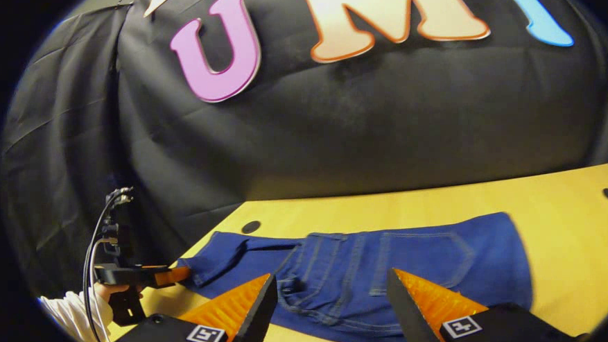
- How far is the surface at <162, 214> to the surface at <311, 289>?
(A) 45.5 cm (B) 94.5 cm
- (B) 94.5 cm
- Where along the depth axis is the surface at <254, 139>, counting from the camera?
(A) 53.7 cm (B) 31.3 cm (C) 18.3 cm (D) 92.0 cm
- (A) 53.7 cm
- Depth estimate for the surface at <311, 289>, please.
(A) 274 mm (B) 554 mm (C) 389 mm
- (A) 274 mm
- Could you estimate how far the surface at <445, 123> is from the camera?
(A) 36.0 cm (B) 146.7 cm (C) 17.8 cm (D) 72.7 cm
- (A) 36.0 cm
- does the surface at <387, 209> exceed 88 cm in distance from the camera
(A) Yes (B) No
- (B) No
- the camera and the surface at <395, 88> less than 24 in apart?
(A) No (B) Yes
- (B) Yes
